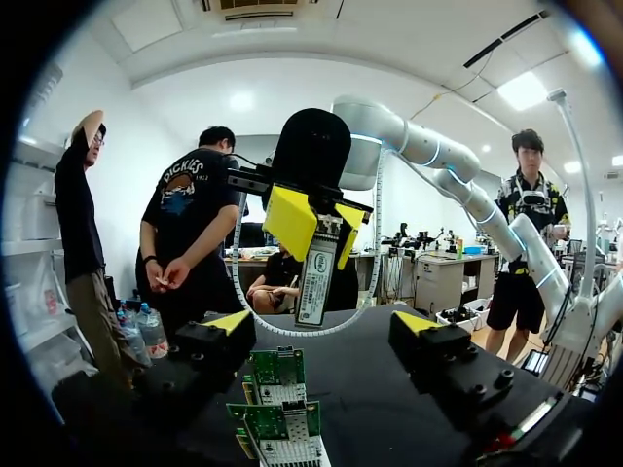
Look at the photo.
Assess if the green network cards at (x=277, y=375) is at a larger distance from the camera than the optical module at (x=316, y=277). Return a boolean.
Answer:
True
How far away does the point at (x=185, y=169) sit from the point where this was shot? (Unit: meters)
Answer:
0.659 meters.
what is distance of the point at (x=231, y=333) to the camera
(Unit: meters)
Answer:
0.079 meters.
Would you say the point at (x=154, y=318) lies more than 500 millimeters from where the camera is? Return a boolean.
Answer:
True
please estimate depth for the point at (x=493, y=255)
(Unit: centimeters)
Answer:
186.8 centimeters.
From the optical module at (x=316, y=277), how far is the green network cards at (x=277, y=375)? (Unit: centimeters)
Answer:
15.5 centimeters.
